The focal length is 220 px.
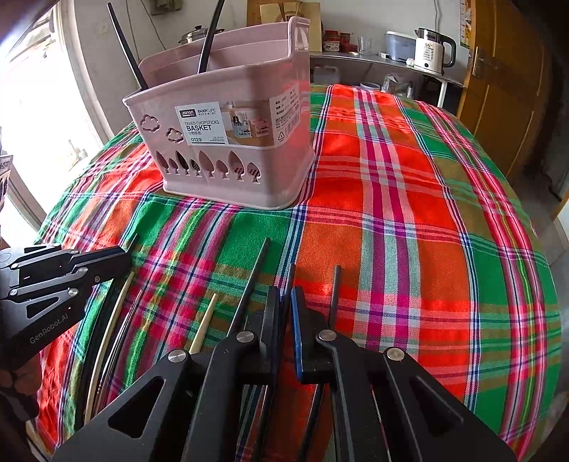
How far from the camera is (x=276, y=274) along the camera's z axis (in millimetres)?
136

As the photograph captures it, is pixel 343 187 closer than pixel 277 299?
No

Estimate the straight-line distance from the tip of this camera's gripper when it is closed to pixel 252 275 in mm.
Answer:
24

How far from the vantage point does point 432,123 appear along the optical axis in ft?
0.870

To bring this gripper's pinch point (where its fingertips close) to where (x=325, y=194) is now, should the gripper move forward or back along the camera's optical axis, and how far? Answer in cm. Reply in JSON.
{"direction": "forward", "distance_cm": 4.2}

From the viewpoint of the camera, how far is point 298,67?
110 millimetres

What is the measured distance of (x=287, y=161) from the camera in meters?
0.149

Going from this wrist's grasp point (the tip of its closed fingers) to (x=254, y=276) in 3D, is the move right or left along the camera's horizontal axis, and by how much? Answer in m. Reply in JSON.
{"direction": "left", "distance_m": 0.019}

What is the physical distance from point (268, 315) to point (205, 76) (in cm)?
13.2

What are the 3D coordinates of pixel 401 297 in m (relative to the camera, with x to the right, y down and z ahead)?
(0.072, 0.036, 0.116)

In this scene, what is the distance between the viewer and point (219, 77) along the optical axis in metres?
0.093

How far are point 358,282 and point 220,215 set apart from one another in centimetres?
11.4

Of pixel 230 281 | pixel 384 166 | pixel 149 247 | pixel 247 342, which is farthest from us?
pixel 384 166

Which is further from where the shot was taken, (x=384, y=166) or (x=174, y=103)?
(x=384, y=166)

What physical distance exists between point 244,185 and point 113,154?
33.9 centimetres

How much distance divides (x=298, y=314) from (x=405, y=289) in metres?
0.073

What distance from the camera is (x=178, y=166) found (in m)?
0.171

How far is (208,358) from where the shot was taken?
7.1cm

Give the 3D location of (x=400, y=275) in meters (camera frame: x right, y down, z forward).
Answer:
(0.075, 0.023, 0.124)

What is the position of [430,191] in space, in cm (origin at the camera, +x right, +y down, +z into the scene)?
(13.6, -4.3, 16.5)

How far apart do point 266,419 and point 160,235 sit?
0.514 ft

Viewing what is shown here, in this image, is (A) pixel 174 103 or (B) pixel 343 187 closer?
(A) pixel 174 103

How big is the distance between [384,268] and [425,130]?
26.4cm

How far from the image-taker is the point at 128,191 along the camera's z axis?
20.6 centimetres

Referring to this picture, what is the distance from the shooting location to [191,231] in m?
0.160

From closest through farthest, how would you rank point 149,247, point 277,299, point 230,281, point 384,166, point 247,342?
point 247,342, point 277,299, point 230,281, point 149,247, point 384,166

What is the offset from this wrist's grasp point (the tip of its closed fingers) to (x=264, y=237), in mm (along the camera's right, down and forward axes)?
(-14, -37, 24)
